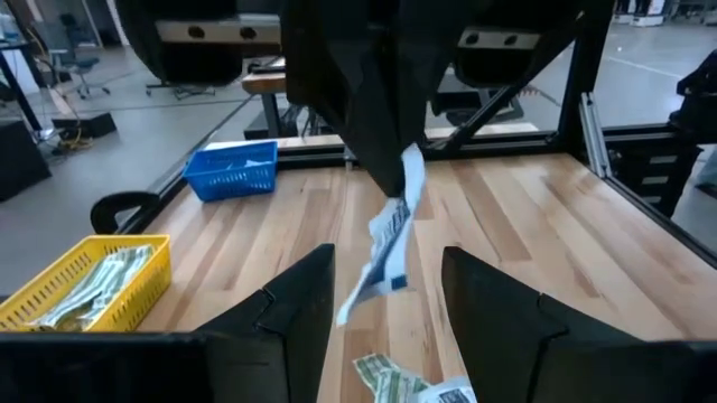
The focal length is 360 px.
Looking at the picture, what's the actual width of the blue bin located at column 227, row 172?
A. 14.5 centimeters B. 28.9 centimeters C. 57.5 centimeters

A

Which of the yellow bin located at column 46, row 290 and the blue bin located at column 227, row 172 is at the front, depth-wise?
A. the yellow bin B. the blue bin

A

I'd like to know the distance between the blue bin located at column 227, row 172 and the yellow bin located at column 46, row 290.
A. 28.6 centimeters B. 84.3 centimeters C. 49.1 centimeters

A

